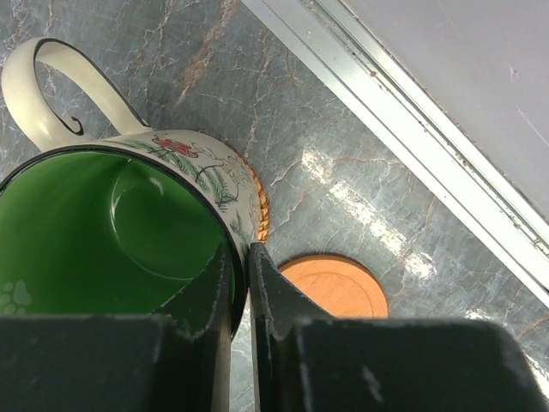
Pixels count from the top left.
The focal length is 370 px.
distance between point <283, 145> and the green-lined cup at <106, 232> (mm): 117
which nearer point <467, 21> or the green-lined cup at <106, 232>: point <467, 21>
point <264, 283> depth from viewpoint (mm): 99
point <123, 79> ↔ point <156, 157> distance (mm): 127
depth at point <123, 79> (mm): 224
